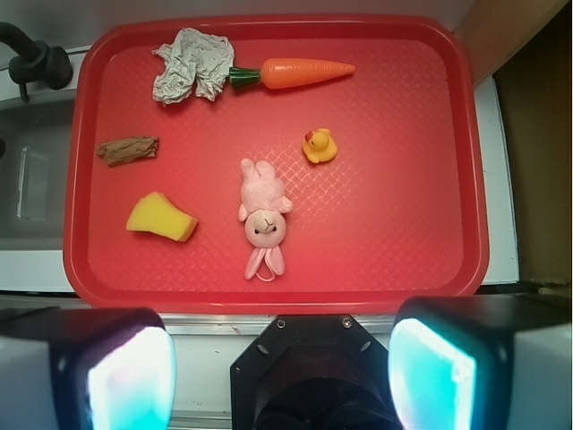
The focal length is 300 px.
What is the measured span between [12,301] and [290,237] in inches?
12.03

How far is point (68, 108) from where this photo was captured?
31.5cm

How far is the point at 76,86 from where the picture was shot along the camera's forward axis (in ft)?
1.041

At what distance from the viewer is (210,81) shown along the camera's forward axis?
0.932ft

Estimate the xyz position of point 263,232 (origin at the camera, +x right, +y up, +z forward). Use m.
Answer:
(-0.007, -0.011, 0.257)

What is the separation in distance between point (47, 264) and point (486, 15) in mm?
508

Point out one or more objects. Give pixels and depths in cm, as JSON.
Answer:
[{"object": "toy carrot", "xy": [295, 73], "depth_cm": 28.7}, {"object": "yellow duck", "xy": [319, 146], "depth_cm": 27.5}, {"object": "pink plush bunny", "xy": [262, 218], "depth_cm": 25.5}, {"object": "yellow sponge", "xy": [161, 218], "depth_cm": 26.4}, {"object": "wood chip", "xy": [129, 151], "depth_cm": 28.7}, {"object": "red tray", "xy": [412, 252], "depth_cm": 28.2}]

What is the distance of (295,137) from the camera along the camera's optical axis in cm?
29.8

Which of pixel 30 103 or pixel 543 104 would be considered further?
pixel 30 103

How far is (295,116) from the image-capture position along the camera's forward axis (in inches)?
11.81

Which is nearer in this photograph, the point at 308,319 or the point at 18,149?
the point at 308,319

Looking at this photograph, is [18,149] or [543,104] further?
[18,149]

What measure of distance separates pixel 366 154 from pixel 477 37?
16.7cm

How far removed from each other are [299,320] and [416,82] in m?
0.269

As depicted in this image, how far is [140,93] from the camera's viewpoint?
30.9 cm

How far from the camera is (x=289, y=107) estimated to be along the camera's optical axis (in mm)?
301

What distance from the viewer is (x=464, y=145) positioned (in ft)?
0.935

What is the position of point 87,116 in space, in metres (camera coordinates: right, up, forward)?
(-0.195, 0.108, 0.300)
